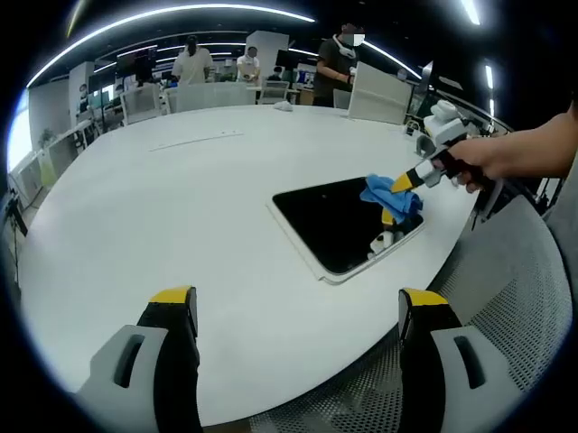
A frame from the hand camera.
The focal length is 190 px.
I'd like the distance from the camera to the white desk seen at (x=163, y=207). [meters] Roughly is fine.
0.27m or so.
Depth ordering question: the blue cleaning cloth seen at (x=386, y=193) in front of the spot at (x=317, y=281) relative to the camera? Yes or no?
No.
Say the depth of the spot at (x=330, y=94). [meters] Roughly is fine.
About 1.37m from the camera.
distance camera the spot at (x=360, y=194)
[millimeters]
Estimated at 367mm.
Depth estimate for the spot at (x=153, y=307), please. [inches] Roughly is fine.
That's 3in.
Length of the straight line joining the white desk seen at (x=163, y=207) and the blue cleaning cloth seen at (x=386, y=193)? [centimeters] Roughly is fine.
The distance is about 40cm.
